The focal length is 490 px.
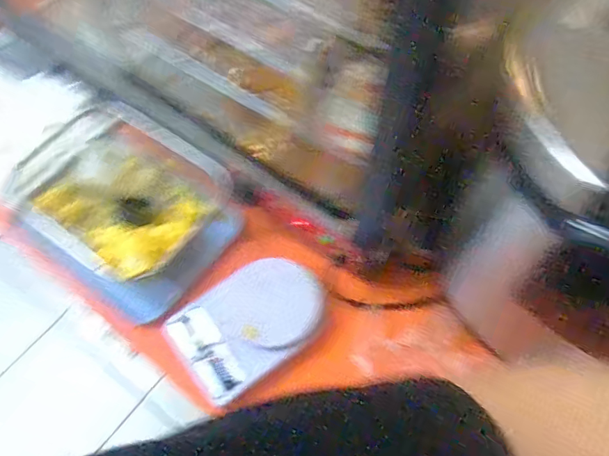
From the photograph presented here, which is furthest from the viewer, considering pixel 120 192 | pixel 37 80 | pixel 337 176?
pixel 37 80

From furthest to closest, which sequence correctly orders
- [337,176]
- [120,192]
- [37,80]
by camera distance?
[37,80], [120,192], [337,176]

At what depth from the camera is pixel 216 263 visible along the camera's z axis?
0.654 m

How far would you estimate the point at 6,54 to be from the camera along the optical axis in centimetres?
77.6

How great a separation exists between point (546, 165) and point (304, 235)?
0.339 metres

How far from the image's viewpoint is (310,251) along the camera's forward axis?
2.125 feet

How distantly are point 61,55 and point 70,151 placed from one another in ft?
1.059

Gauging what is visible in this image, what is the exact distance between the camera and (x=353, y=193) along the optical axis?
62.3 centimetres

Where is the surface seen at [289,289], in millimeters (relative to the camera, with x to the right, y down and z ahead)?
(-20, 81, 642)

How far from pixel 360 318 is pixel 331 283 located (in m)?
0.059

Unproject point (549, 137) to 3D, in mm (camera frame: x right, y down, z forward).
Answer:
(181, -67, 362)

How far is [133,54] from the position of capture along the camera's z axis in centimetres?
71.1

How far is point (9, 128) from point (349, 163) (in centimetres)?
62.3

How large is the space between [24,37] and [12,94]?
3.78 inches

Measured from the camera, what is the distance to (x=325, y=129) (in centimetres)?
60.5

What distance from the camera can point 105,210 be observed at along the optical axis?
68.7 cm

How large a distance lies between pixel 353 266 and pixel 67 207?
1.306ft

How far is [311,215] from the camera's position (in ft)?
2.104

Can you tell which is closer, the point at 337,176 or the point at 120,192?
the point at 337,176

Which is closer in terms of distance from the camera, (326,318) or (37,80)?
(326,318)

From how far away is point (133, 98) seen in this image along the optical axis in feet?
2.373

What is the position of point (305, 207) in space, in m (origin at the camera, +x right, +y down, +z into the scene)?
(0.001, -0.027, 0.640)
